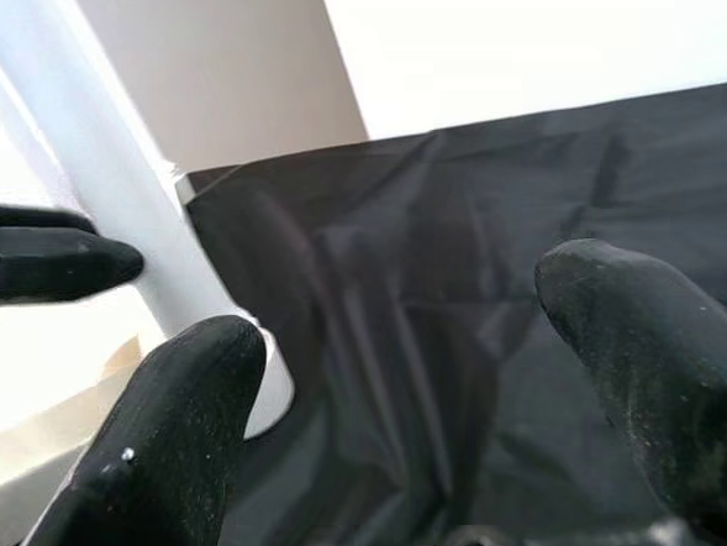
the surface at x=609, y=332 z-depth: 78 mm.
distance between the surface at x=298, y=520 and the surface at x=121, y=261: 133 mm.
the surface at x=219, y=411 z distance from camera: 78 mm.
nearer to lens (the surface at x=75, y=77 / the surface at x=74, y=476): The surface at x=74, y=476.
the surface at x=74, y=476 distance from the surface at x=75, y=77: 167 mm.
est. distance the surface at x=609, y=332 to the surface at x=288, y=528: 186 mm.
